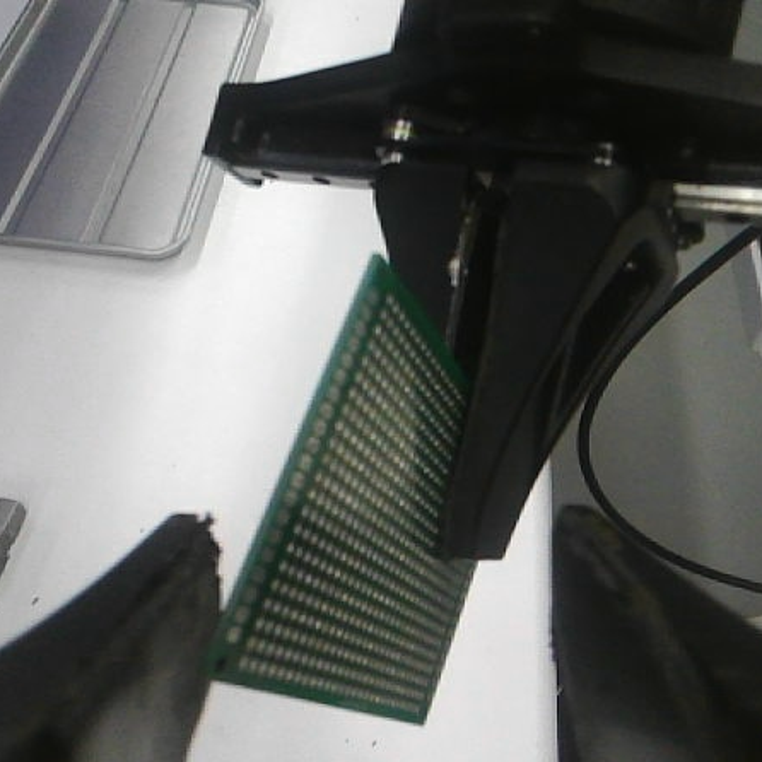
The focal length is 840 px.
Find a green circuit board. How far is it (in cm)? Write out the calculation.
Pixel: (344, 607)
Edge pixels: (312, 699), (442, 342)
Span in the image = sqrt((442 - 312)^2 + (699 - 342)^2) = 380 px
True span ≈ 5.9 cm
Distance = focal length * true span / span in the image = 840 * 5.9 / 380 = 13.0 cm
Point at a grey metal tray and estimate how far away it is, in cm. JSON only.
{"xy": [70, 152], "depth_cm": 46.6}
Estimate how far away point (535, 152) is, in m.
0.145
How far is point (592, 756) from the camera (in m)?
0.108
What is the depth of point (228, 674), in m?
0.110
